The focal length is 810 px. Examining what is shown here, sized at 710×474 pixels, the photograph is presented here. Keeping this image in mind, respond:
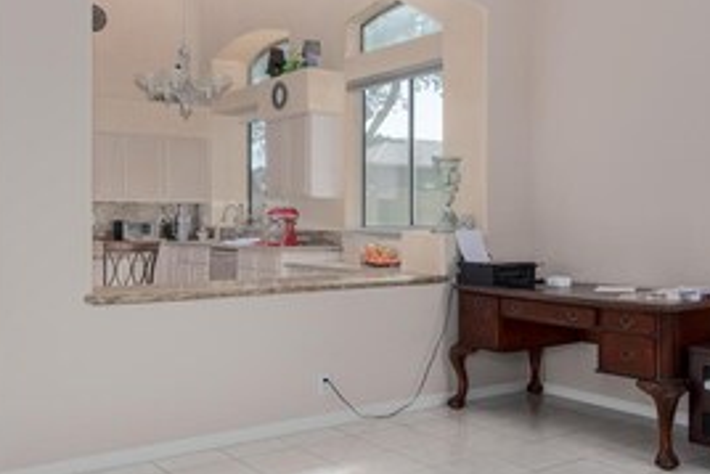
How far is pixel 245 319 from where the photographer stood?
4.12 meters

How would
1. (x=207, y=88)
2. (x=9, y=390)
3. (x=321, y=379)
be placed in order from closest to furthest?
(x=9, y=390) < (x=321, y=379) < (x=207, y=88)

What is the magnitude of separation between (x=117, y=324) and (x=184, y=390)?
0.46 metres

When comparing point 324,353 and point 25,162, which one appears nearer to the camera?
point 25,162

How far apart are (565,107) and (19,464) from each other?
11.5 ft

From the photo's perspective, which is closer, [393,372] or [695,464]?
[695,464]

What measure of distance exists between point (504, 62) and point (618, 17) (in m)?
0.76

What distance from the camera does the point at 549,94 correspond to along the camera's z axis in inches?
196

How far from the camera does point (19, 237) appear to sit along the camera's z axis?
3.55 meters

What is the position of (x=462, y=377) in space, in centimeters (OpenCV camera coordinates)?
(64, 82, 474)

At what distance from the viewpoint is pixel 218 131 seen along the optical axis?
9239mm

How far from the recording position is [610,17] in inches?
180

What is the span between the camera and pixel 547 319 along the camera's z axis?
4190 mm

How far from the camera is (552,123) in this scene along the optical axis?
196 inches

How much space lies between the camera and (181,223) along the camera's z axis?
895 cm

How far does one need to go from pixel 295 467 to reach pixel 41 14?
2.30m

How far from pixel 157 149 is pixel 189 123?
1.54ft

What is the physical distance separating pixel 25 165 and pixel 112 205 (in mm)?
5341

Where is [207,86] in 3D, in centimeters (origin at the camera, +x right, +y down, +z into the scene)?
(-122, -128, 688)

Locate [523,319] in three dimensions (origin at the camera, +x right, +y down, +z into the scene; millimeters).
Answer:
(932, 446, 4381)

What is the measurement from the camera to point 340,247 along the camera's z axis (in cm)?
760

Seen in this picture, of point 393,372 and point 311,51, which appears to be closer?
point 393,372

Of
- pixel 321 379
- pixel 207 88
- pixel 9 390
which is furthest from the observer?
pixel 207 88
